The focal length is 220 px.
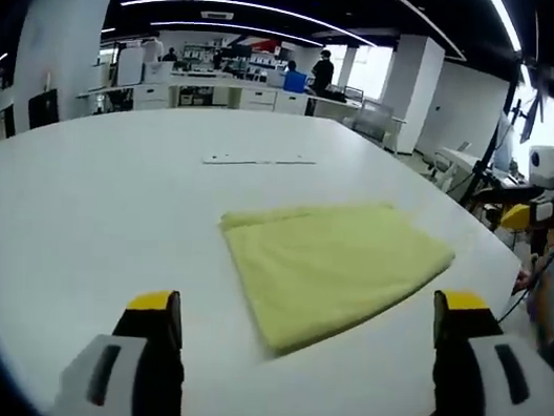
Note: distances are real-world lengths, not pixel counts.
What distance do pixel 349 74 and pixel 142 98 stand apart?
589.7 cm

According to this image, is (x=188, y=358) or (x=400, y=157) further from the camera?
(x=400, y=157)

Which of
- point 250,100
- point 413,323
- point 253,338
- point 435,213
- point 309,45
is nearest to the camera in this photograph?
point 253,338

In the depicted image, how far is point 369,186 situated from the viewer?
526 millimetres

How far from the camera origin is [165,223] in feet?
0.996

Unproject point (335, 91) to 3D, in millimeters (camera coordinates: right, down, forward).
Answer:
(742, -1550, 2597)

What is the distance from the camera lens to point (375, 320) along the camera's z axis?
0.220 m

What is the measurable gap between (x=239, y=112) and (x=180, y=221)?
2.519 feet

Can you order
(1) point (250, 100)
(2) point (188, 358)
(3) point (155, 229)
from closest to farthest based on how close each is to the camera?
(2) point (188, 358), (3) point (155, 229), (1) point (250, 100)

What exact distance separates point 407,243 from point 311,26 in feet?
23.673

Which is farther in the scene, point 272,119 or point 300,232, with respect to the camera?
point 272,119

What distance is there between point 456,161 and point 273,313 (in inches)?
89.70

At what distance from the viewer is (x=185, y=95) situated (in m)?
3.998

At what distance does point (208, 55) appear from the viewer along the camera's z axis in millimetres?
5488

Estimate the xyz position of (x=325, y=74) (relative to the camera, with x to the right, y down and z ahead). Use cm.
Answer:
(98.7, -291.9, 411.8)

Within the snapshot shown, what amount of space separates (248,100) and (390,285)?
2.311 m

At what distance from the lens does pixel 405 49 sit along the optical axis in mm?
3056

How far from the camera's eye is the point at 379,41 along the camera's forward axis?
421.6 centimetres

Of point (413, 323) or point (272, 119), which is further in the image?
point (272, 119)

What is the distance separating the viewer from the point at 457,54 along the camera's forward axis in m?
2.589

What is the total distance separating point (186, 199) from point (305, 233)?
0.210 metres

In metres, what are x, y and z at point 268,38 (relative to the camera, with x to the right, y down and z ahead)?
(-0.483, -5.479, 5.684)

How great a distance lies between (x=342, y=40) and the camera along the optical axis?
5250 millimetres
